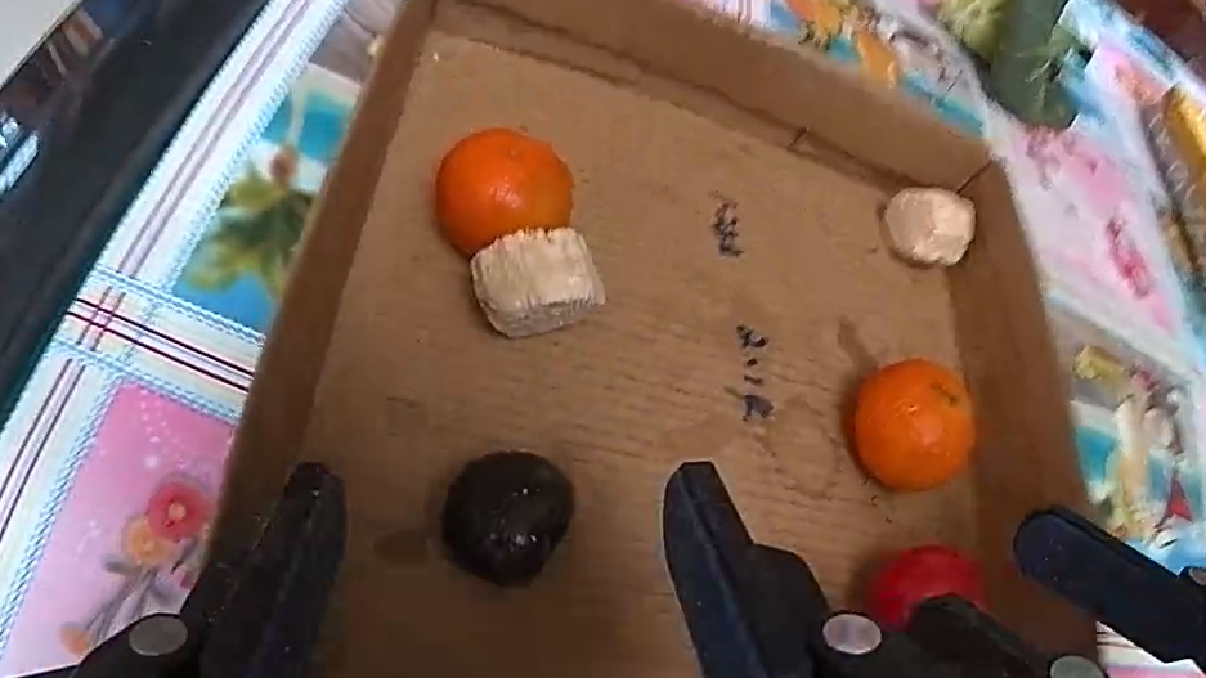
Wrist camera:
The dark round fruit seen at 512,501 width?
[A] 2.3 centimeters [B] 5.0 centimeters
A
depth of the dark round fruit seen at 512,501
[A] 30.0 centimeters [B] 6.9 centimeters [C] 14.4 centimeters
C
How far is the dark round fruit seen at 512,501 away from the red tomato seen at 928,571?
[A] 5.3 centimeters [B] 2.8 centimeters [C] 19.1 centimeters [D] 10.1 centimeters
D
